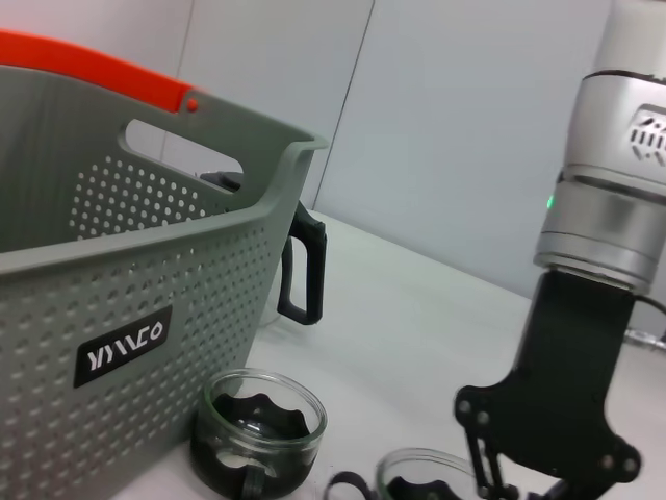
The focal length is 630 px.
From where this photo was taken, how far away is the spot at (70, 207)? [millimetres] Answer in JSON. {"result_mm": 511}
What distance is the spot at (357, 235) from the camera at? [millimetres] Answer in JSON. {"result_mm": 954}
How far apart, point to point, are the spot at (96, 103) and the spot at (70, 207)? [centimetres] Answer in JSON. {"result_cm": 8.6}
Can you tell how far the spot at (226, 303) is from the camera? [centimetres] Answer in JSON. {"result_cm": 36.7}
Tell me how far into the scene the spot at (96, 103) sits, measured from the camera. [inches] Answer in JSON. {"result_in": 19.2}
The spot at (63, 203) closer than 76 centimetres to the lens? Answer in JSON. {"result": true}
